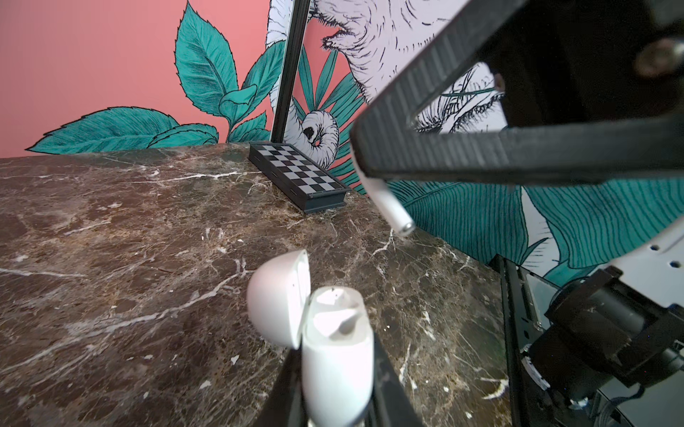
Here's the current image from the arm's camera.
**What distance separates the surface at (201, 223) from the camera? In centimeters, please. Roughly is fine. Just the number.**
36

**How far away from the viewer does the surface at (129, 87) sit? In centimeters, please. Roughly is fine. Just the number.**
47

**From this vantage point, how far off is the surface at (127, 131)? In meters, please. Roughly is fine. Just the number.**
0.49

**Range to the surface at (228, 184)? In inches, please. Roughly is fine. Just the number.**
19

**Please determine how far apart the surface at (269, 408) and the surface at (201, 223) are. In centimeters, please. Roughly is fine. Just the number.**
35

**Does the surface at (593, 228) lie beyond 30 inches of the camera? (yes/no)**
no

